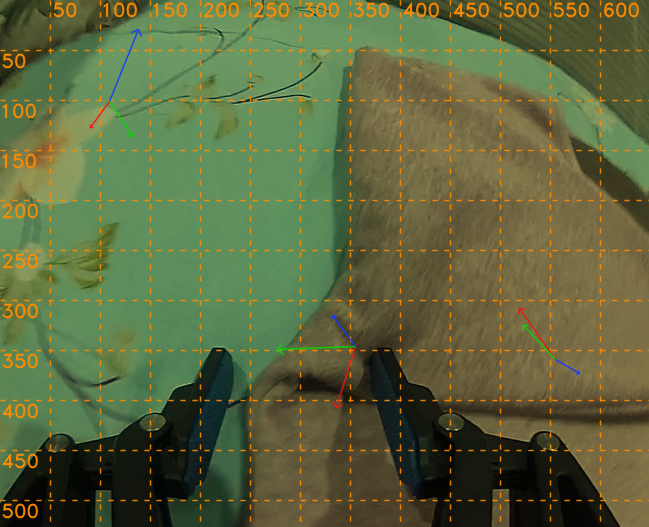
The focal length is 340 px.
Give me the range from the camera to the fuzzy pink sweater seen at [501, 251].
About 137mm from the camera.
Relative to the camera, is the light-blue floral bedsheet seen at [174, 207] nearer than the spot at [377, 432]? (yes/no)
no
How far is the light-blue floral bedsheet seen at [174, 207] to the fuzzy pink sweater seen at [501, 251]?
I get 154mm.
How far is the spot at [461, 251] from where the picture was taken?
133mm, roughly.
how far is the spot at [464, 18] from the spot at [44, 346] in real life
approx 463mm
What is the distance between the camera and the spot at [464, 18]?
Approximately 290mm.
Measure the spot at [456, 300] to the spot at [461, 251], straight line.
Roughly 21mm in a straight line.
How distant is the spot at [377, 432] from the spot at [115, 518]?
It comes to 93mm.
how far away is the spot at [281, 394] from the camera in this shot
The spot at [281, 394] sits about 112mm away.
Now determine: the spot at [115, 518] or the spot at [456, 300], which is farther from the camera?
The spot at [456, 300], I'd say.
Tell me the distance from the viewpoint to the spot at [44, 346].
The camera is 114mm from the spot at [44, 346].
